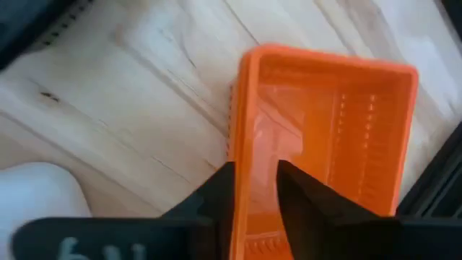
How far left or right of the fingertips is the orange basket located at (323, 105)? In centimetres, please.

right by 6.9cm

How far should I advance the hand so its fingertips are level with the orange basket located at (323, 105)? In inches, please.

roughly 4.1in

